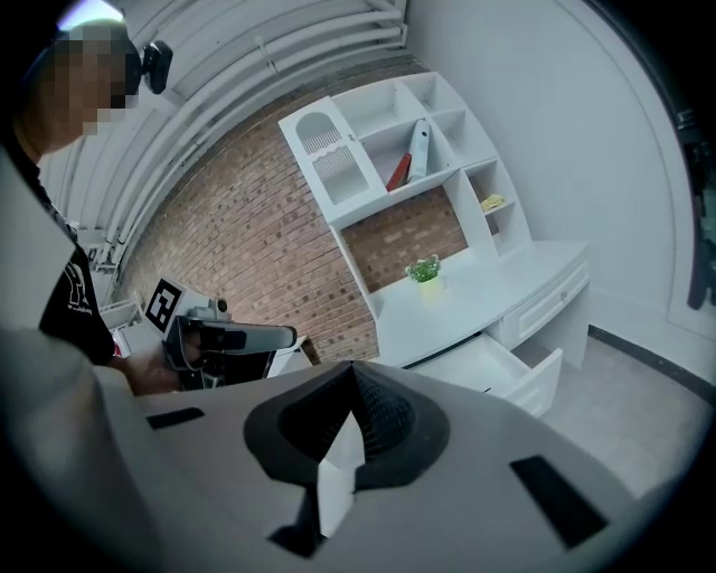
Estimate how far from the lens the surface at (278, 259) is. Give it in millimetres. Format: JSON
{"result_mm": 1096}
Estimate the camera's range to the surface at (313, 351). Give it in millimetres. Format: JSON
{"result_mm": 1181}
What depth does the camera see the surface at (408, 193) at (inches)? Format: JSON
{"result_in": 31}
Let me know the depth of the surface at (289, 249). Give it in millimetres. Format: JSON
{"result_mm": 1080}
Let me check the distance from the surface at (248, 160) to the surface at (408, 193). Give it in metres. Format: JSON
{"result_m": 1.19}
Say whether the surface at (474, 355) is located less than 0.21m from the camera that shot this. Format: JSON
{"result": false}
